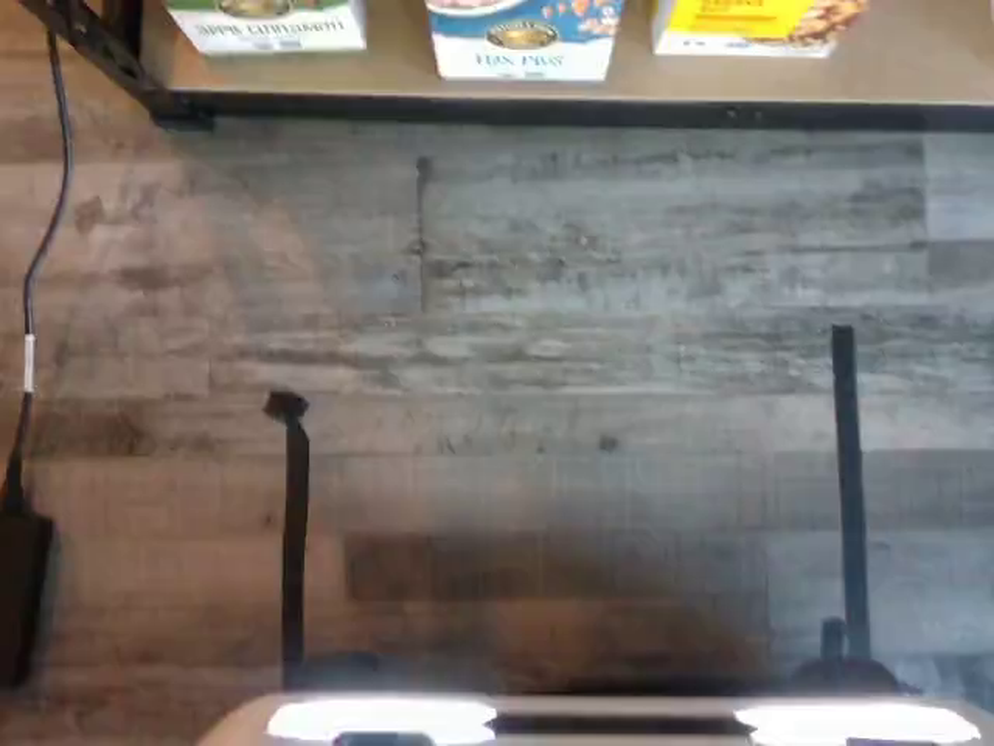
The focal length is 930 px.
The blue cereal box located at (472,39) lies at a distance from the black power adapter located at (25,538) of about 53.3 centimetres.
